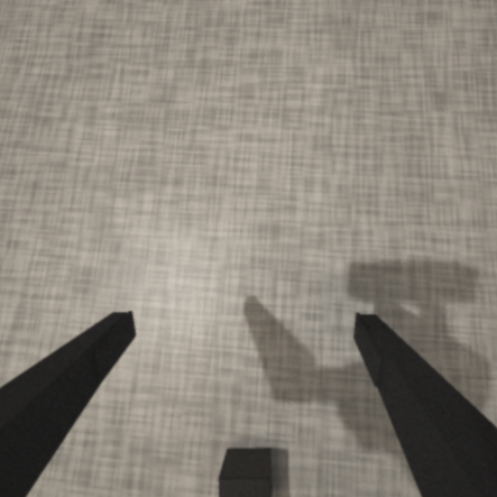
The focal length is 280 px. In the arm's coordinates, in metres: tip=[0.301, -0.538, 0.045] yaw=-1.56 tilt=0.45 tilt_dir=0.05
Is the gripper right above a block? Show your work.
Block: pixel (246, 477)
Where the gripper would land: (258, 303)
Gap right in the image ≈ -0.004 m
Gap up in the image ≈ -0.088 m
Image right, in the arm's axes = (cos(yaw), sin(yaw)) = (cos(-1.56), sin(-1.56)) = (0.011, -1.000)
Image up, in the arm's axes = (-sin(yaw), cos(yaw)) = (1.000, 0.011)
Move = gap right × image right + gap up × image up = -0.004 × (0.011, -1.000) + (-0.088) × (1.000, 0.011) = (-0.088, 0.003) m
Goal = tip + move = (0.301, -0.538) + (-0.088, 0.003) = (0.213, -0.535) m
Distance to move = √((-0.088)² + 0.003²) = 0.088 m
Lined up (within 0.02 m)? 0.088 ≥ 0.02, so no
